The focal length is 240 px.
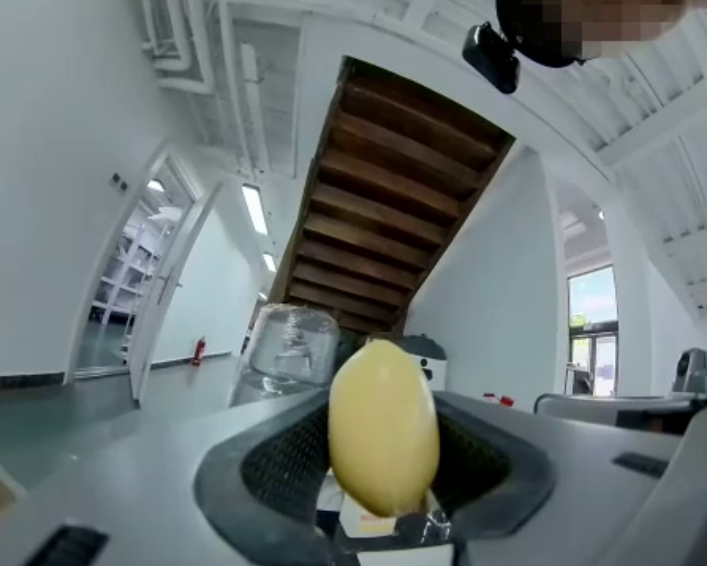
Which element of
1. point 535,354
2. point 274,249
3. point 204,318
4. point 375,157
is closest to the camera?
point 535,354

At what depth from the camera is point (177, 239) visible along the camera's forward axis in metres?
2.214

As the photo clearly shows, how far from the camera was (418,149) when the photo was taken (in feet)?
4.898

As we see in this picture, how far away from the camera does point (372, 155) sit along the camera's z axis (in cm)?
158.0

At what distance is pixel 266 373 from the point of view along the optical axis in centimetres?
122.8

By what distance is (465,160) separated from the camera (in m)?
1.533

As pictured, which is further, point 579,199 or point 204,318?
point 204,318

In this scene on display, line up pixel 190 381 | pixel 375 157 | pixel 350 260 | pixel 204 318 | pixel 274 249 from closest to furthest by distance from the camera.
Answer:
pixel 375 157 → pixel 350 260 → pixel 190 381 → pixel 204 318 → pixel 274 249

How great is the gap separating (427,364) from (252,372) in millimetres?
1030

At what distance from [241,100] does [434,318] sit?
2.303m

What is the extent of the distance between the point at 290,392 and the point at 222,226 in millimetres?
2741

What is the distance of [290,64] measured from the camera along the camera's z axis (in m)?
1.286

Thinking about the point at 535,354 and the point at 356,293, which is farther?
the point at 356,293

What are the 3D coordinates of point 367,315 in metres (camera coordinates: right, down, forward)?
(0.149, 0.346, 2.514)

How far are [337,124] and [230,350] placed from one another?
4.873 metres

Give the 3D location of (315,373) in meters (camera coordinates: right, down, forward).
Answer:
(-0.219, 0.516, 1.306)

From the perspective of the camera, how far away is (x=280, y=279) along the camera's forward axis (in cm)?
232.3

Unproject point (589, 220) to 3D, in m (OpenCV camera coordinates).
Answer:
(2.216, -0.592, 1.608)

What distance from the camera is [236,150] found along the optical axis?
201.6 centimetres

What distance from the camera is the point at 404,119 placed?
4.489ft

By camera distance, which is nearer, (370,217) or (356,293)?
(370,217)

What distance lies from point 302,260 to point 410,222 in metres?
1.067

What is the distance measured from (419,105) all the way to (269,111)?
124.5cm
